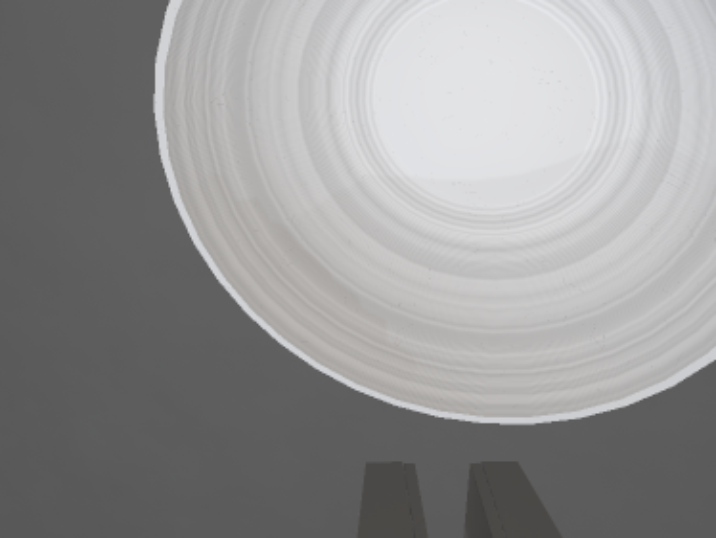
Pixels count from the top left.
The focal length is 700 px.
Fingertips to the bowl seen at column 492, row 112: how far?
About 6.3 in.
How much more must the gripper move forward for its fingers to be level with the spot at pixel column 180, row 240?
About 8.6 in.
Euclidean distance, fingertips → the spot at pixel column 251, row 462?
About 12.2 in.
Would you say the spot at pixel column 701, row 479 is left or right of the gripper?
Right.
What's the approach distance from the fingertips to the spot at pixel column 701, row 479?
About 6.3 in.
